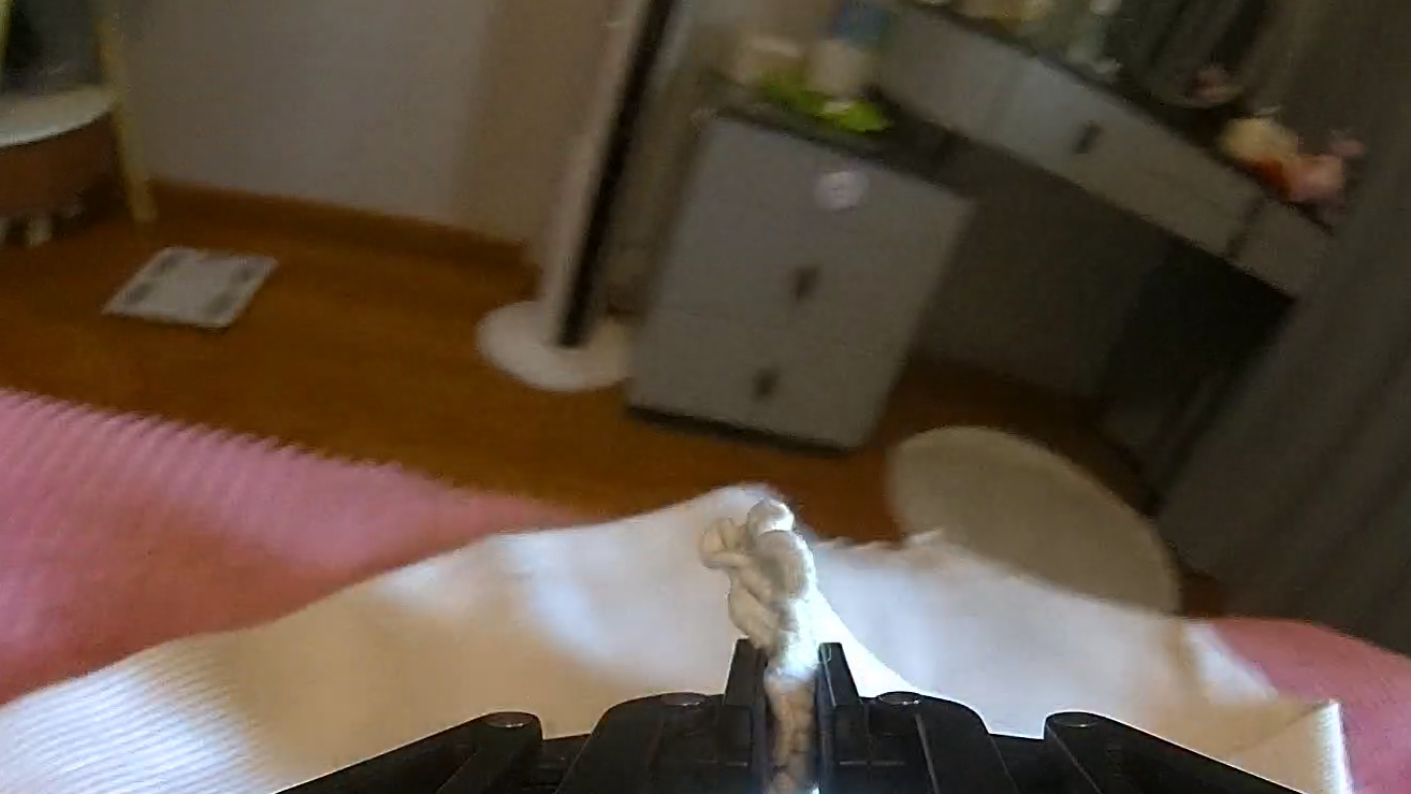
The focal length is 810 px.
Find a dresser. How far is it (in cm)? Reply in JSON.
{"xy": [812, 245], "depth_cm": 110.3}
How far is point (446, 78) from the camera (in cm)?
127.3
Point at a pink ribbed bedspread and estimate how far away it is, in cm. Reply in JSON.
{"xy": [221, 551], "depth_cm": 24.5}
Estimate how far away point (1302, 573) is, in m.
1.204
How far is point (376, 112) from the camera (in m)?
1.280
